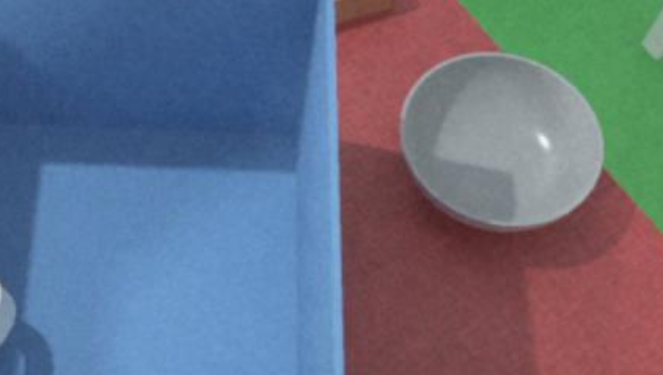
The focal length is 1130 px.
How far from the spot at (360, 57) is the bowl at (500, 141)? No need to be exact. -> 134 millimetres
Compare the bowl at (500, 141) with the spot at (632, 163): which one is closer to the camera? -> The bowl at (500, 141)
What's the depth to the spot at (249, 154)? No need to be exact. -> 885 millimetres
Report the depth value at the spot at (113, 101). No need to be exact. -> 848 millimetres
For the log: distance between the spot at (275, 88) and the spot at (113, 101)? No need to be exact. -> 125 millimetres
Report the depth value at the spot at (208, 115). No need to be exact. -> 869 millimetres
